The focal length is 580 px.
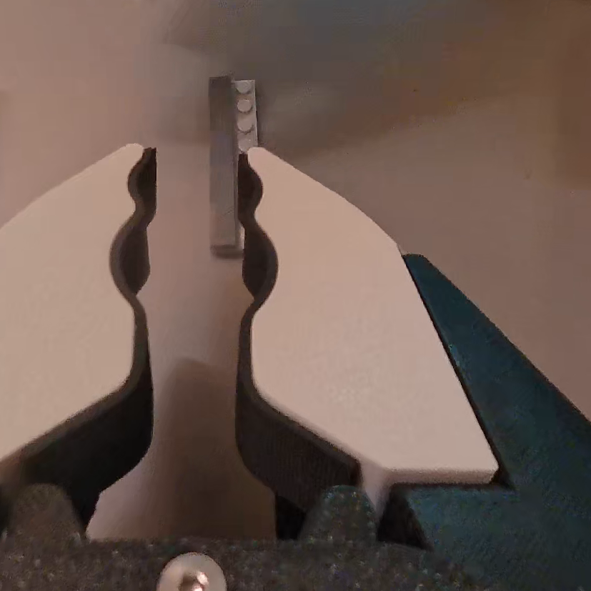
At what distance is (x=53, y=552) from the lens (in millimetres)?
53

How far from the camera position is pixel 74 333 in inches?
3.01

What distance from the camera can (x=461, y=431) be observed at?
0.075 m

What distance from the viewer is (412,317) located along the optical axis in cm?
8.8

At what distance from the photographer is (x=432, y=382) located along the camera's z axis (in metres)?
0.080

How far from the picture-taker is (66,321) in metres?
0.078

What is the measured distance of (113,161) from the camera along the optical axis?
11.0cm
